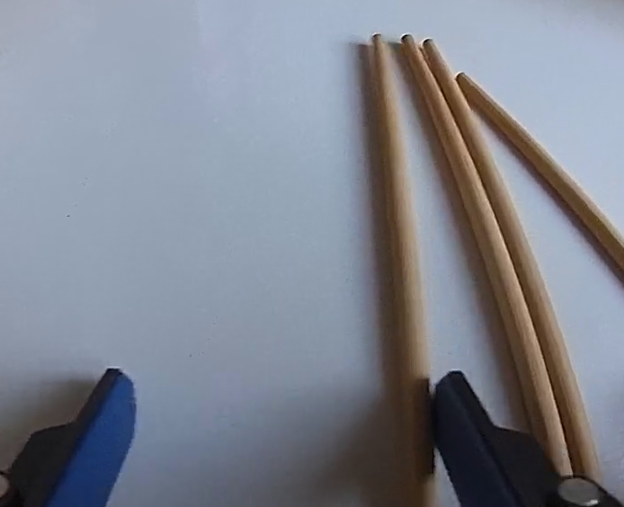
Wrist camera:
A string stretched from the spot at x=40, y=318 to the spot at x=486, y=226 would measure 12.1 cm.
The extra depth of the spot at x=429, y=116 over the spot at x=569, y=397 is 4.6 cm.
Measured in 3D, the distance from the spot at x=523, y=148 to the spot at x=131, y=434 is 13.8 cm.
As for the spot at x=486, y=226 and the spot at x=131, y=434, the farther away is the spot at x=486, y=226.
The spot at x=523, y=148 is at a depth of 16.3 cm.
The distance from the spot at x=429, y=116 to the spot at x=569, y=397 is 9.5 cm.
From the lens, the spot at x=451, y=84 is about 17.0 cm away.
